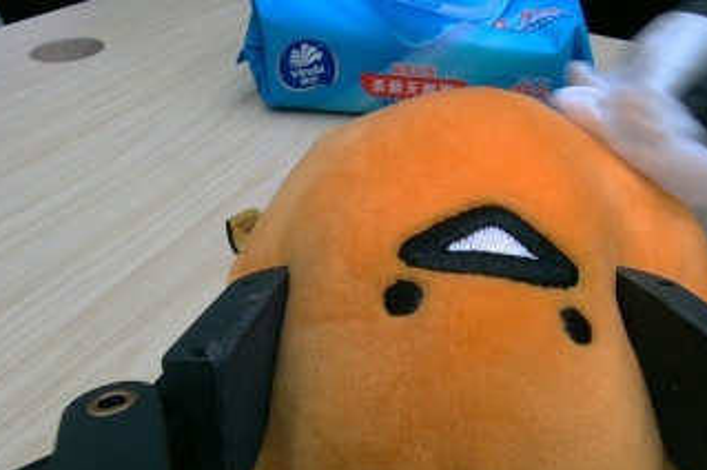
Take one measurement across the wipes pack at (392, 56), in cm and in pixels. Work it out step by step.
True span ≈ 20.2 cm
Edges: (240, 56), (590, 56)
Span in the image = 590 - 240 = 350 px
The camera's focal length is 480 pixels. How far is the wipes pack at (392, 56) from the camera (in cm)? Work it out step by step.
Depth = focal length · true span / span in the image = 480 · 20.2 / 350 = 27.7 cm
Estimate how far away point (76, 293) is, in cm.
19.2
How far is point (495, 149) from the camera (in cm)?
9.1
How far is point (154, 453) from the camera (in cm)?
5.4
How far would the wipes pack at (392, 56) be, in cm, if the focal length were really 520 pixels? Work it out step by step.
Depth = focal length · true span / span in the image = 520 · 20.2 / 350 = 30.0 cm
